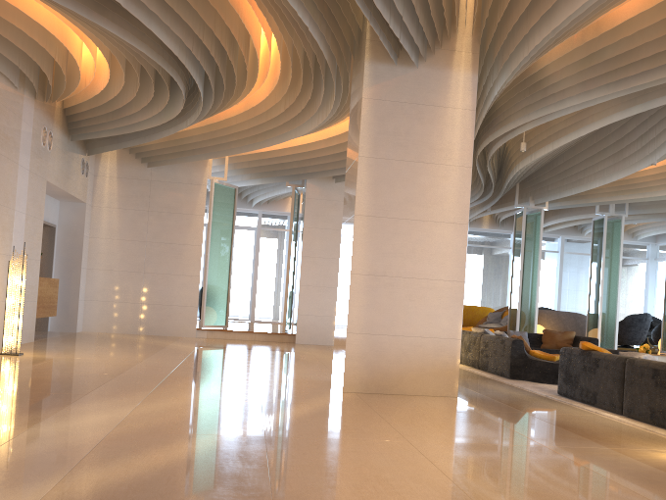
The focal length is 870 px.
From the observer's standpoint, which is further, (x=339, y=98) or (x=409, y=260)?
(x=339, y=98)

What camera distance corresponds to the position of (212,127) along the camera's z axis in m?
15.9

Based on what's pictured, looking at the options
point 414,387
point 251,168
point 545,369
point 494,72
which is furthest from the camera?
point 251,168

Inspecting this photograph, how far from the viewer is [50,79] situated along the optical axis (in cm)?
1285

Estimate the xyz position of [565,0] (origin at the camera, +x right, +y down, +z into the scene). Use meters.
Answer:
(2.01, -2.16, 7.42)

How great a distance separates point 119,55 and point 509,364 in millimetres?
6611

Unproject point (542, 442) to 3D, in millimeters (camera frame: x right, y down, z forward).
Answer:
(1544, 1426, 6270)

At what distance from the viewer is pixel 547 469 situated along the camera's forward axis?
17.0 ft

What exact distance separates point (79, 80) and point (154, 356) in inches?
164

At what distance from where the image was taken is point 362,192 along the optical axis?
9.26 metres

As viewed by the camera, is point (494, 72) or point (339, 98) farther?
point (339, 98)

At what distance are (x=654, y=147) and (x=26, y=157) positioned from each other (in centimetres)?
937

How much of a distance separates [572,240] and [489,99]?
57.6 feet

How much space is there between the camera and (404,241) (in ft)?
30.4

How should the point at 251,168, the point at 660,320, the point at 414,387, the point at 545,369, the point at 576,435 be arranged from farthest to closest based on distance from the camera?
the point at 660,320 → the point at 251,168 → the point at 545,369 → the point at 414,387 → the point at 576,435

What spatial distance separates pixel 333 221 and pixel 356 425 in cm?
1237

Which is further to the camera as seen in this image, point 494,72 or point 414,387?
point 494,72

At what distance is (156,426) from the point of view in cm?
614

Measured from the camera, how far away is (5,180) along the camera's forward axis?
12.3 m

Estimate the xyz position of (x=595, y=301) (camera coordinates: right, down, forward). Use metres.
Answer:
(6.22, 1.21, 20.05)

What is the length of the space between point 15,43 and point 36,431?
21.6ft

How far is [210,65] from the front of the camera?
11.0m

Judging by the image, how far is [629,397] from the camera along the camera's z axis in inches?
315
